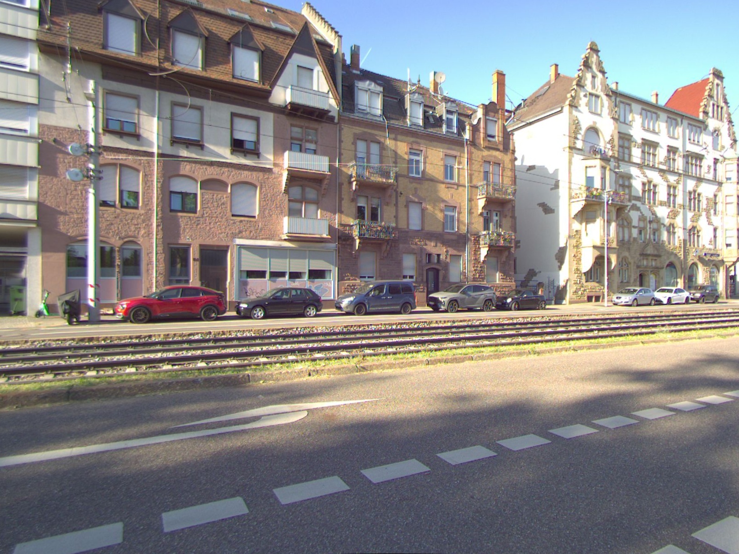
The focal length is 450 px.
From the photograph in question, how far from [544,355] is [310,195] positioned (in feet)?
69.3

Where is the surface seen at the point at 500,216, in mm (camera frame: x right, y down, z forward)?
(9984, -4440, 34056)

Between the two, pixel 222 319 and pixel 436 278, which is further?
pixel 436 278

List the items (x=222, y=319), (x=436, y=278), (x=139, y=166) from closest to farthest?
1. (x=222, y=319)
2. (x=139, y=166)
3. (x=436, y=278)

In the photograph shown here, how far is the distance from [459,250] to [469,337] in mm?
20097

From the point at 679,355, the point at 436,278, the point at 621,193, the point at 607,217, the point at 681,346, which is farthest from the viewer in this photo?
the point at 621,193

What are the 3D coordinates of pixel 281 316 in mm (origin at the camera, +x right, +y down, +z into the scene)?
(-3820, 1679, 20027)

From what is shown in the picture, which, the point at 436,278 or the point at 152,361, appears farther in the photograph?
the point at 436,278

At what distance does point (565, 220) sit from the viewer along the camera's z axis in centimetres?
3724

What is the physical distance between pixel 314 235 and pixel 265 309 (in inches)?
258

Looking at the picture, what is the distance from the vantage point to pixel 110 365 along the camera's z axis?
8994mm

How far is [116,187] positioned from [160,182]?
197 centimetres

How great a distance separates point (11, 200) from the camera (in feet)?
68.8

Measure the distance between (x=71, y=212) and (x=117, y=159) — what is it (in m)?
3.16

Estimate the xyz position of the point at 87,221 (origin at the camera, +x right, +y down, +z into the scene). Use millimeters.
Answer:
(-11573, -2193, 19386)

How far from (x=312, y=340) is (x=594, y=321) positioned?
39.9 feet

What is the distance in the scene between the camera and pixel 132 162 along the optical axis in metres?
23.2

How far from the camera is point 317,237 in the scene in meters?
27.4

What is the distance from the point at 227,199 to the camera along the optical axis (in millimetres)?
25279

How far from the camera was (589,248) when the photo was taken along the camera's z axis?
37.0 m

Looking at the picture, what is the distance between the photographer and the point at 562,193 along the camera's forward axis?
123 ft

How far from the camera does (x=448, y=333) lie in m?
13.6

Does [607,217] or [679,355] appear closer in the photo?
[679,355]
